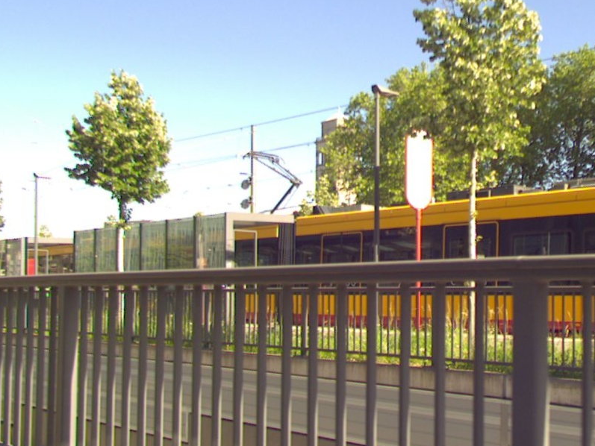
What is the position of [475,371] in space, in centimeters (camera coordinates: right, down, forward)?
(219, 177, 887)

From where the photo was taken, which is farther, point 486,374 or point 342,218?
point 342,218

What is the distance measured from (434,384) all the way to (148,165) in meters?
10.6

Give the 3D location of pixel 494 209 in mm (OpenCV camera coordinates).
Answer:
(4281, -304, 15821)

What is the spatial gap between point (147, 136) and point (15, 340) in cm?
1377

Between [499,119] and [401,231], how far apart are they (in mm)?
7924

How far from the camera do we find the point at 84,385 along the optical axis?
15.2 meters

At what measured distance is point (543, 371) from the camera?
823 centimetres

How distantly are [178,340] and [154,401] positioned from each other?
1110 millimetres

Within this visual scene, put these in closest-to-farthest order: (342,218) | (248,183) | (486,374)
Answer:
(486,374), (342,218), (248,183)

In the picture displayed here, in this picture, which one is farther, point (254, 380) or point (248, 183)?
point (248, 183)

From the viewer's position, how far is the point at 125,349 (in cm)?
1431

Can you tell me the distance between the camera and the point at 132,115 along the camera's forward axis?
698 inches

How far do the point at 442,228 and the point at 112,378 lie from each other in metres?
7.62

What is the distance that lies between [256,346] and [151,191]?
688 centimetres

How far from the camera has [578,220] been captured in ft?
46.6

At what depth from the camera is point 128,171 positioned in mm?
17321

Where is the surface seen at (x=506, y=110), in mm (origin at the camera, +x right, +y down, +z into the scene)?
(2961, -1545, 10351)

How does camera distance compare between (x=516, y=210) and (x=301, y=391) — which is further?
(x=516, y=210)

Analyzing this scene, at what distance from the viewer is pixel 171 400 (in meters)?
13.0

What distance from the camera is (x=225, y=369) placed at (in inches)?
475

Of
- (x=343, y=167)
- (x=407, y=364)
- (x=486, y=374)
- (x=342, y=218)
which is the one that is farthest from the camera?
(x=343, y=167)

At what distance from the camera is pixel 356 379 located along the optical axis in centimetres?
979
